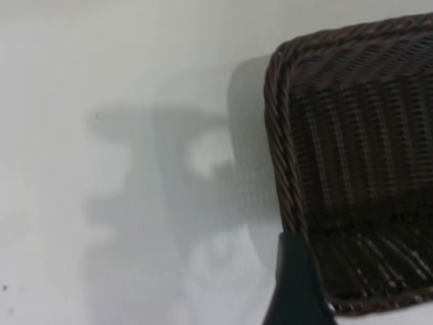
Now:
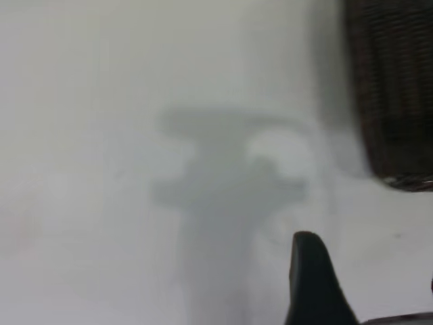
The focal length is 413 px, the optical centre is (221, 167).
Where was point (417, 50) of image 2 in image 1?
[349, 132]
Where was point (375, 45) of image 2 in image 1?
[304, 128]
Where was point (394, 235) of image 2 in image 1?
out of view
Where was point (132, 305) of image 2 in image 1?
out of view
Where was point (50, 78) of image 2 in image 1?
out of view
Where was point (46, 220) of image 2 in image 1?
out of view
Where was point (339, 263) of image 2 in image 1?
out of view
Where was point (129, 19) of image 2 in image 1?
out of view
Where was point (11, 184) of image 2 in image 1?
out of view
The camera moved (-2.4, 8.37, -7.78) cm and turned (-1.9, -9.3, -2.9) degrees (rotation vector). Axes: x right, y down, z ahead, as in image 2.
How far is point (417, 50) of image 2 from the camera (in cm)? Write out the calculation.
Same point in image 1: (349, 132)
Lens distortion: small
With the camera's turn undone = (349, 132) rotated by (1.9, 9.3, 2.9) degrees = (430, 124)
Shift in y = 124 - 50 = 74 px
Pixels from centre = 124 - 167 = -43 px
Depth = (focal length × move down - pixels from centre × move ahead) / shift = (413 × 8.37 - (-43) × (-7.78)) / 74 = (3456.81 - 334.54) / 74 = 3122.27 / 74 = 42.2 cm
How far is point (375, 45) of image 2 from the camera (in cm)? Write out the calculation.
Same point in image 1: (304, 128)
Lens distortion: small
With the camera's turn undone = (304, 128) rotated by (1.9, 9.3, 2.9) degrees = (380, 118)
Shift in y = 118 - 45 = 73 px
Pixels from centre = 118 - 167 = -49 px
Depth = (focal length × move down - pixels from centre × move ahead) / shift = (413 × 8.37 - (-49) × (-7.78)) / 73 = (3456.81 - 381.22) / 73 = 3075.59 / 73 = 42.1 cm
